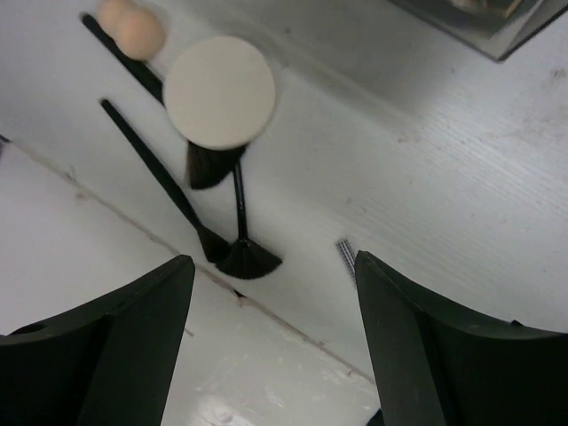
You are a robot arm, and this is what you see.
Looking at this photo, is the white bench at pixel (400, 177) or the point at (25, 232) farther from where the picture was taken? the point at (25, 232)
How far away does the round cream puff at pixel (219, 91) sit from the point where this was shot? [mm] about 271 millimetres
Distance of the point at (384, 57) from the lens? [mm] about 267 millimetres
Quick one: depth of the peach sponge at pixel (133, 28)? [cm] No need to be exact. about 26 centimetres
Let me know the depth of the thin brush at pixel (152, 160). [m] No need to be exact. about 0.30 metres
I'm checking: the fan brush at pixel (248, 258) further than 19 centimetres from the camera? yes
